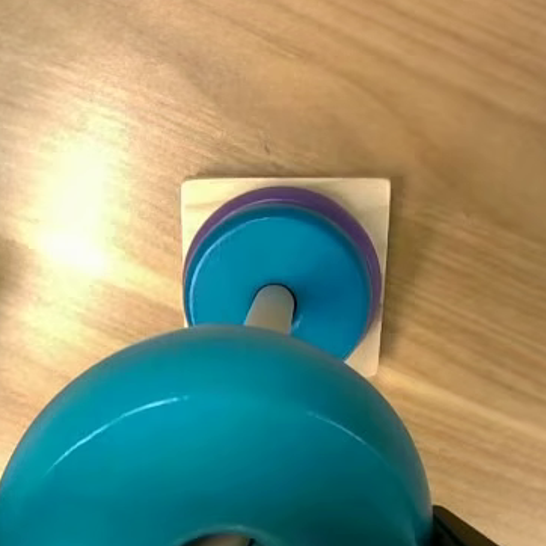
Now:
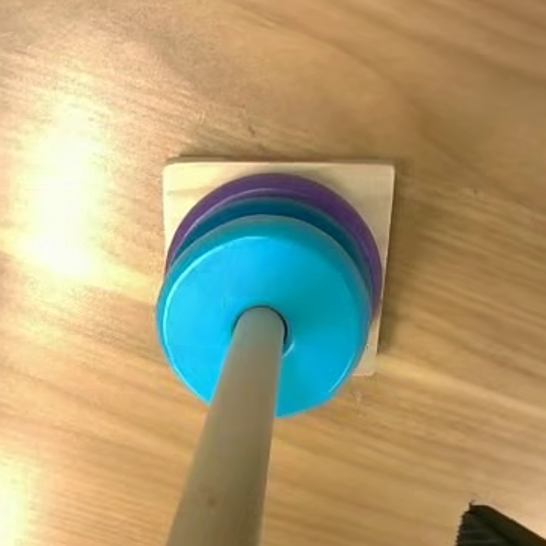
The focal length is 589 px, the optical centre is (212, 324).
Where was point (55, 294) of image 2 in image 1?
[75, 290]
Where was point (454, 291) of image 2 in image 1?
[445, 307]
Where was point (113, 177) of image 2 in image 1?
[138, 184]
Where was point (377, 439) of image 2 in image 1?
hidden
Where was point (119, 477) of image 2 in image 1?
hidden
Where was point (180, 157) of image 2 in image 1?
[199, 174]
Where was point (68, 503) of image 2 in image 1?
hidden
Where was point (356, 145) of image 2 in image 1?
[361, 168]
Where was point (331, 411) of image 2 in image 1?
hidden
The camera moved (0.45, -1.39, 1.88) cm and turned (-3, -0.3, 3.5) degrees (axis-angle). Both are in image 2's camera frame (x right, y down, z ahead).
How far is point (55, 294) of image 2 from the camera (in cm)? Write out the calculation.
Same point in image 1: (75, 290)
Lens distortion: small
With the camera's turn undone = (75, 290) rotated by (3, 0.3, -3.5) degrees = (75, 267)
Shift in y = 267 - 294 = -27 px
Pixels from centre = 267 - 324 = -57 px
Depth = (focal length · move down - pixels from centre · move ahead) / shift = (589 · (-1.39) - (-57) · 1.88) / (-27) = (-818.71 - (-107.16)) / (-27) = -711.55 / (-27) = 26.4 cm
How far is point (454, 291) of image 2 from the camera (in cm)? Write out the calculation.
Same point in image 1: (445, 307)
Lens distortion: small
With the camera's turn undone = (445, 307) rotated by (3, 0.3, -3.5) degrees = (447, 262)
Shift in y = 262 - 291 = -29 px
Pixels from centre = 262 - 324 = -62 px
Depth = (focal length · move down - pixels from centre · move ahead) / shift = (589 · (-1.39) - (-62) · 1.88) / (-29) = (-818.71 - (-116.56)) / (-29) = -702.15 / (-29) = 24.2 cm
